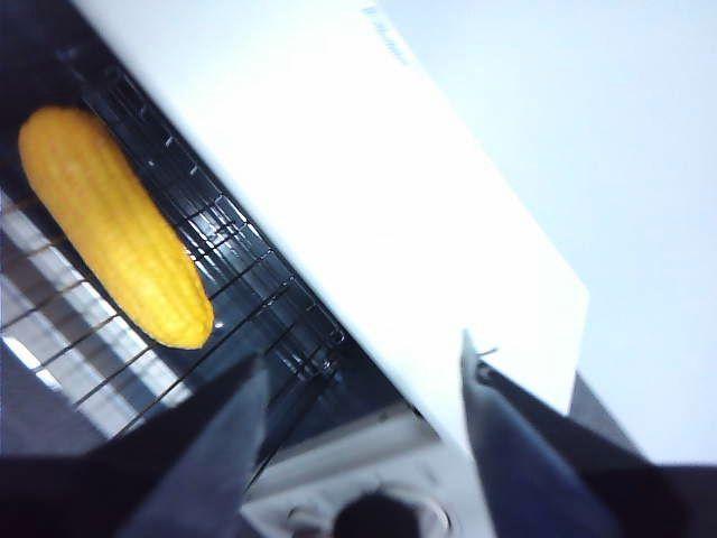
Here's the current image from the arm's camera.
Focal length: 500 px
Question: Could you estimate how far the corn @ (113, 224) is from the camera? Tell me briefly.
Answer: It's roughly 9.2 inches from the lens.

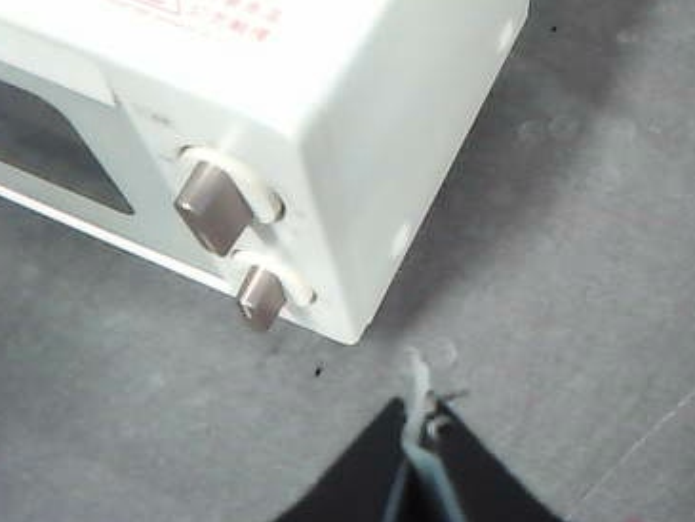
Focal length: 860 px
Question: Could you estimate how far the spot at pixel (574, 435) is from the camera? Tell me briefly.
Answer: It's roughly 15.1 inches from the lens.

